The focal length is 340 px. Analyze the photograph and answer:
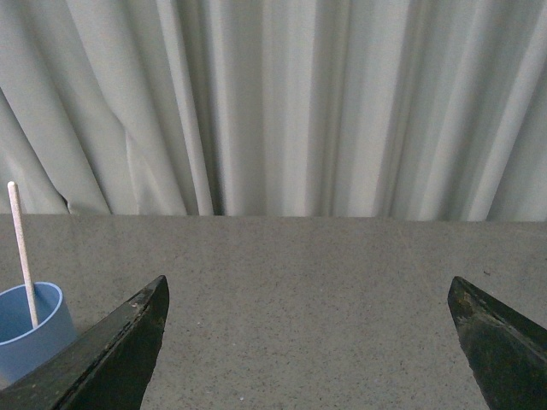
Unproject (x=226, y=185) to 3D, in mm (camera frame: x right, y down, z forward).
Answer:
(-91, -45, 662)

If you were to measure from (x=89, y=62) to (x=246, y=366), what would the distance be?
0.532m

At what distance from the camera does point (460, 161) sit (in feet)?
2.100

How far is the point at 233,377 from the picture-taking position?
1.237 ft

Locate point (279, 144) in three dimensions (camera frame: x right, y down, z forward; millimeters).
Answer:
(11, -123, 649)

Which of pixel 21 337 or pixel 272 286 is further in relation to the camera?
pixel 272 286

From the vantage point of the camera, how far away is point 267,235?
0.621m

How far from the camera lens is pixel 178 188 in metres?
0.665

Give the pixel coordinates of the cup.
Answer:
[31,329]

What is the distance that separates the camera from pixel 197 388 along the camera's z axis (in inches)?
14.45

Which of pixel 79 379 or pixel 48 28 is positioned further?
pixel 48 28

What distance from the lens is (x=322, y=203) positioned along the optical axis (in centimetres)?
70.7

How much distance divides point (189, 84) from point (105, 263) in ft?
1.060

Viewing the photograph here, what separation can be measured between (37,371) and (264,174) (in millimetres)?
640

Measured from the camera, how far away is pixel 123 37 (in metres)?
0.502

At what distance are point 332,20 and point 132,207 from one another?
0.510m

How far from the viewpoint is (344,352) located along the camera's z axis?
40.4 cm

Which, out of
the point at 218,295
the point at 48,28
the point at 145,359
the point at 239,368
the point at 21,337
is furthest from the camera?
the point at 48,28
